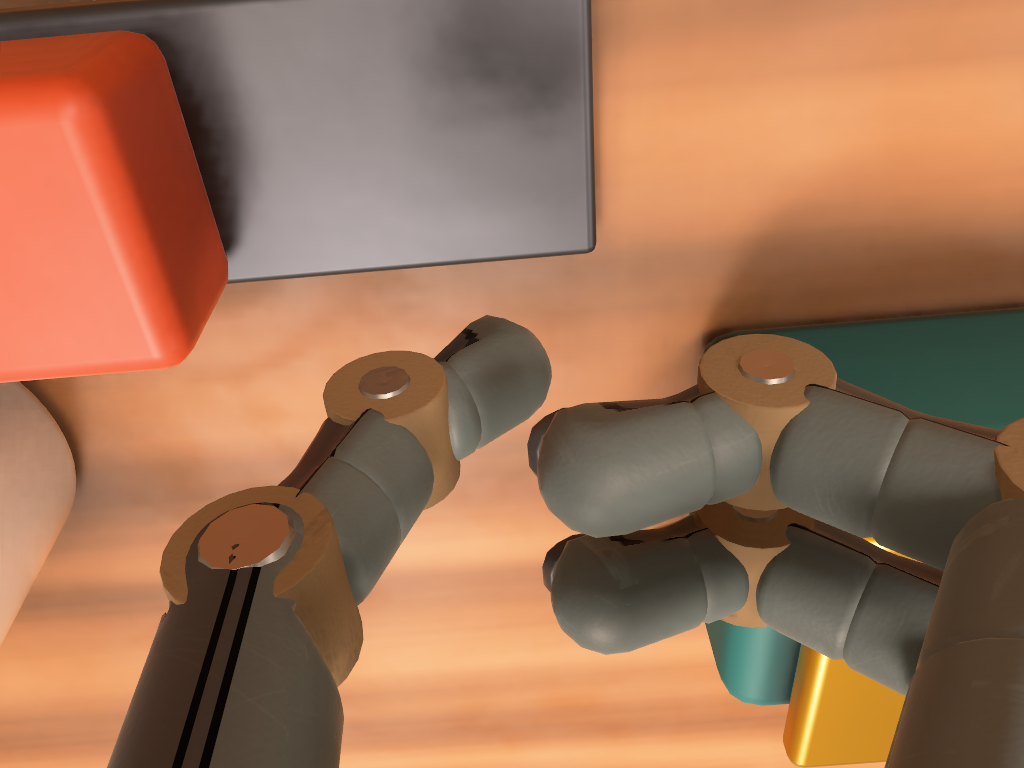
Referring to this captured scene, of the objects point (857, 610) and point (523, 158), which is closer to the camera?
point (857, 610)

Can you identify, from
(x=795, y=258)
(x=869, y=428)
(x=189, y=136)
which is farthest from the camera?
(x=795, y=258)

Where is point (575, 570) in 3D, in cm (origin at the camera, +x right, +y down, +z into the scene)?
(0.7, 2.1, 9.2)

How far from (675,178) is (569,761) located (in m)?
0.197

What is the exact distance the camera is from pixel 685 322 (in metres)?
0.173

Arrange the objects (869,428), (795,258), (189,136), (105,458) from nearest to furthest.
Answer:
(869,428), (189,136), (795,258), (105,458)

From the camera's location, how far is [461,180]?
146 millimetres

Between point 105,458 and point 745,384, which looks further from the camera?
point 105,458

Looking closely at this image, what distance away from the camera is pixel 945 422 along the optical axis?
78 millimetres

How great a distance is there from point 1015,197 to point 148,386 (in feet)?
0.586

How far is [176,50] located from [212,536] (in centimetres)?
8.8

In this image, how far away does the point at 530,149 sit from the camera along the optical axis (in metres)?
0.143

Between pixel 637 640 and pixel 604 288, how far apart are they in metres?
0.090

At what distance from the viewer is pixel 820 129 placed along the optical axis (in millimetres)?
150

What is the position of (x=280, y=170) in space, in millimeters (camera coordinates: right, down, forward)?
(-40, -37, 144)

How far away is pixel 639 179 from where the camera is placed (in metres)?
0.154

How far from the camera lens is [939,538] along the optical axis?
73 mm

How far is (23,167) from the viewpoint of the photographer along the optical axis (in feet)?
0.353

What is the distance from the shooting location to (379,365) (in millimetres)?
107

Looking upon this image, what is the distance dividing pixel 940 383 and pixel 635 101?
74mm

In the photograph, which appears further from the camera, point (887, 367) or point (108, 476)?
point (108, 476)

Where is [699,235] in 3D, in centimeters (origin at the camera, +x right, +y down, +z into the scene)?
(3.6, -2.9, 16.1)

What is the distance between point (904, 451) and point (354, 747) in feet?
0.756
